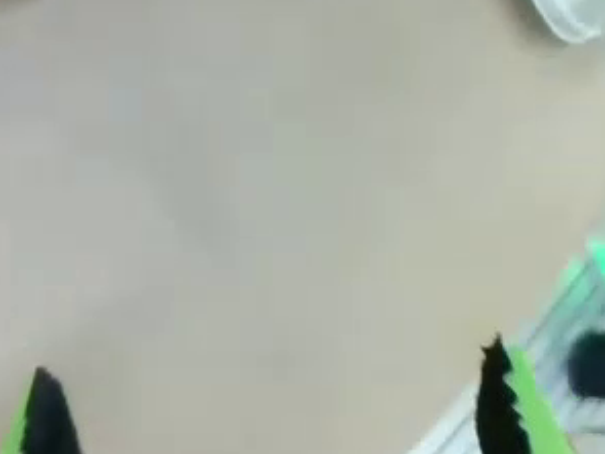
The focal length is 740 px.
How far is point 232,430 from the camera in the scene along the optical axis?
389 mm

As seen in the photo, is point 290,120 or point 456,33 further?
point 456,33

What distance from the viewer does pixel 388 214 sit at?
0.458 m

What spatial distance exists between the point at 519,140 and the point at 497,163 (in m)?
0.034

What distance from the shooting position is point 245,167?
400 millimetres

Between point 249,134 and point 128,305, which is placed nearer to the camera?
point 128,305

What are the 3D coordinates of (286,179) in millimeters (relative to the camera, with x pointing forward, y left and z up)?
(416, 9, 26)

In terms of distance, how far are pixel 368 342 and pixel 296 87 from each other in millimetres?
158

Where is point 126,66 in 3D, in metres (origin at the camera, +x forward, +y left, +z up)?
(0.363, 0.089, 0.081)

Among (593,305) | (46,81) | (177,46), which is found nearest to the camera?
(46,81)

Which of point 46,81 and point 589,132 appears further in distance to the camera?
point 589,132

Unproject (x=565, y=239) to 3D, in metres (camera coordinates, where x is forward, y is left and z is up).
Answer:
(0.561, -0.207, -0.011)

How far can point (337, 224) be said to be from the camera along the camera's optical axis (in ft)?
1.425

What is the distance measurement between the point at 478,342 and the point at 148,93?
282mm

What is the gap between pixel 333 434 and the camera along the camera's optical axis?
1.396ft

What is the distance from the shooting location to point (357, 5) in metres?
0.451

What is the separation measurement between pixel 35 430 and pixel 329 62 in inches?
13.89

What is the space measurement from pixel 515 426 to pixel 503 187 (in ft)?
1.389

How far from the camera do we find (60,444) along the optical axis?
0.125 meters

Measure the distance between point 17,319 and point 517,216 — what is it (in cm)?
35.8

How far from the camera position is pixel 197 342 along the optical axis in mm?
380

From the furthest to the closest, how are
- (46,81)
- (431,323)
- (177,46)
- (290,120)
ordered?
(431,323) → (290,120) → (177,46) → (46,81)

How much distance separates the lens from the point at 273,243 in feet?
1.343
